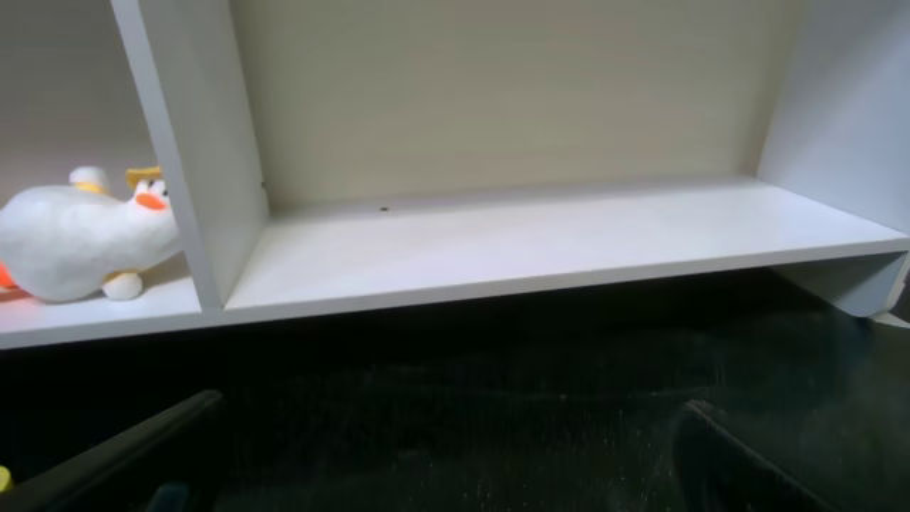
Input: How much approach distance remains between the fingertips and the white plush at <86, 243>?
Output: The white plush at <86, 243>: 17.9 cm.
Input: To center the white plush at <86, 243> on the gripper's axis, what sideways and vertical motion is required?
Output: It's 23.0 cm left and 5.2 cm down.
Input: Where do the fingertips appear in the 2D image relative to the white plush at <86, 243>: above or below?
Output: The fingertips appear below the white plush at <86, 243> in the 2D image.
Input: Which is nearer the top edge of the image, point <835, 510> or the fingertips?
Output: The fingertips are closer to the top edge than point <835, 510>.
